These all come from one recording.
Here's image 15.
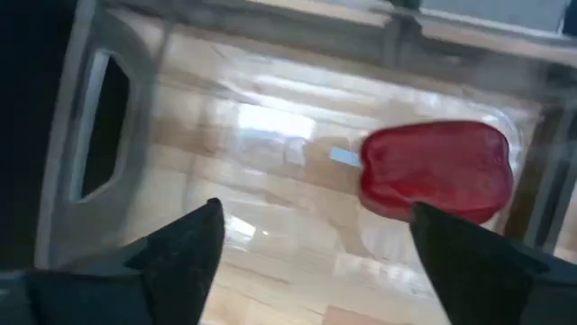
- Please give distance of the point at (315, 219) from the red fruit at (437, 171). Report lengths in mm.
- Approximately 95 mm.
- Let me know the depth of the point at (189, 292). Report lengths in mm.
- Approximately 77 mm.
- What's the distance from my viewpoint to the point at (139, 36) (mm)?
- Approximately 238 mm.
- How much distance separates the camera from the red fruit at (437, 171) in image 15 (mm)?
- Approximately 166 mm.
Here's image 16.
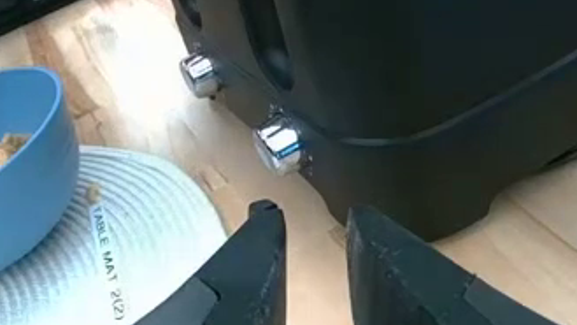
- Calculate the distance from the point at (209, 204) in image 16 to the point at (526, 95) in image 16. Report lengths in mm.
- Approximately 172 mm.
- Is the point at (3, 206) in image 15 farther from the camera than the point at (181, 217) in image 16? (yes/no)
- No.
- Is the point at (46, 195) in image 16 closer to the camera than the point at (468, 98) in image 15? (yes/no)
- No.
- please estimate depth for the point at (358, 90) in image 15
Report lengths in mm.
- Approximately 223 mm.
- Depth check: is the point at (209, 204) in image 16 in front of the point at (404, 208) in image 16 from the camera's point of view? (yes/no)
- No.
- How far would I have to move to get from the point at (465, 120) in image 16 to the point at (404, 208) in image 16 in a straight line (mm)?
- Approximately 46 mm.
